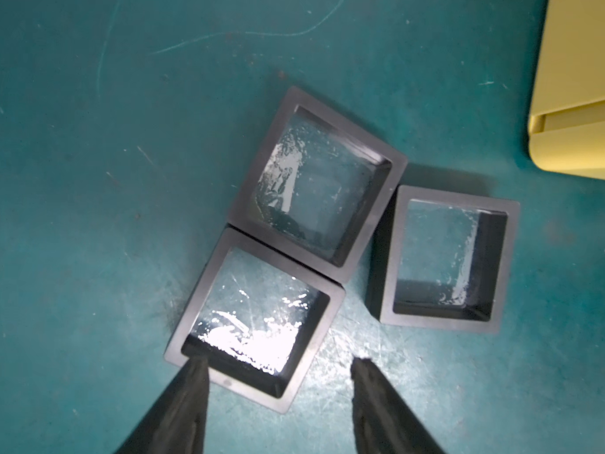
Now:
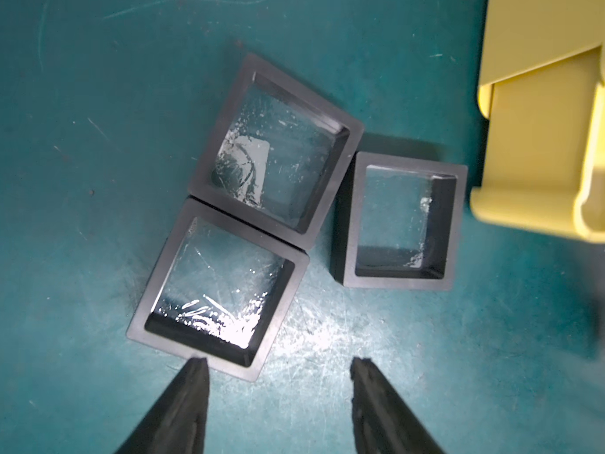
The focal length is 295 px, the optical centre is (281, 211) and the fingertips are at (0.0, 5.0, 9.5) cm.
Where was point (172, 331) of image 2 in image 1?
[206, 355]
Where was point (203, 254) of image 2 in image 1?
[239, 281]
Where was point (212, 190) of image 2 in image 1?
[250, 219]
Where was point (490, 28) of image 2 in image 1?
[546, 53]
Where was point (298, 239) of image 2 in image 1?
[335, 272]
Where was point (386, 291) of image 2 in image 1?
[425, 329]
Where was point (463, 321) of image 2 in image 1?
[510, 365]
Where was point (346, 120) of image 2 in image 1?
[388, 153]
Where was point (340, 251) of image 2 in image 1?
[378, 285]
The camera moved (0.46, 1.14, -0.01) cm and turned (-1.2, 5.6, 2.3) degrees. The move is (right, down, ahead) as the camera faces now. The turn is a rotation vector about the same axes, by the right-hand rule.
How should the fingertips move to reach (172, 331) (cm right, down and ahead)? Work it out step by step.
Match in image 1: (206, 355)
Lens distortion: small, but non-square pixels can throw off triangulation
Depth by eye ≈ 14.9 cm
Right of the camera ≈ -5.5 cm
Down from the camera ≈ 5.7 cm
Offset = (right, down, depth) − fingertips = (-5.5, 5.7, 14.9) − (0.0, 5.0, 9.5) = (-5.5, 0.7, 5.4) cm
Between the fingers? no
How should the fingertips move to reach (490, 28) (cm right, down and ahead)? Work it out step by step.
Match in image 1: (546, 53)
Lens distortion: small, but non-square pixels can throw off triangulation
Depth by eye ≈ 17.1 cm
Right of the camera ≈ 12.2 cm
Down from the camera ≈ -9.9 cm
Offset = (right, down, depth) − fingertips = (12.2, -9.9, 17.1) − (0.0, 5.0, 9.5) = (12.2, -14.9, 7.6) cm
Between the fingers? no
